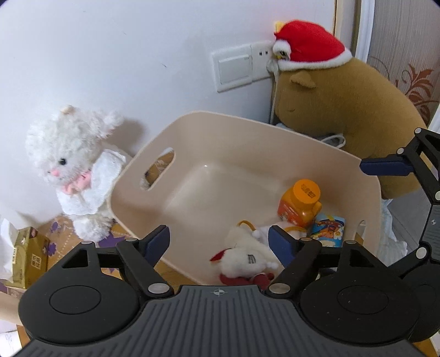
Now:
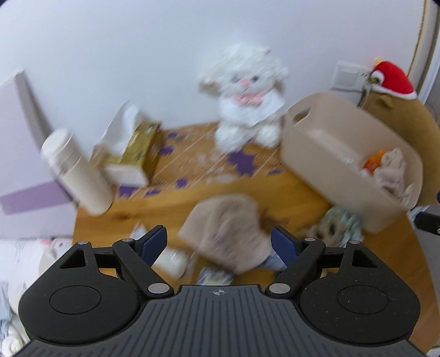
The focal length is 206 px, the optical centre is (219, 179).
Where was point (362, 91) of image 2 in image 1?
[270, 76]
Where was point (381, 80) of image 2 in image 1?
[287, 52]
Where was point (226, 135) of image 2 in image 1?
[80, 227]
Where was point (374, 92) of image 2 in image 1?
[285, 71]
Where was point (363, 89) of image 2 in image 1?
[270, 72]
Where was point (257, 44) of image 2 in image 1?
[76, 93]
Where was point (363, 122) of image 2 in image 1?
[262, 138]
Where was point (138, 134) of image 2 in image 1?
[16, 249]
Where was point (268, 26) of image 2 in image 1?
[77, 63]
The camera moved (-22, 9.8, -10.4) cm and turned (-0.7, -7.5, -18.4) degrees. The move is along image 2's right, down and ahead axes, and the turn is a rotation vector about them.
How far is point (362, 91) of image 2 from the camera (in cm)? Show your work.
Same point in image 1: (270, 76)
Lens distortion: too large to triangulate
Estimated depth: about 49.5 cm
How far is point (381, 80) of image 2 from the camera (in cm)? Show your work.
Same point in image 1: (287, 52)
Lens distortion: too large to triangulate
Estimated depth: about 38.7 cm
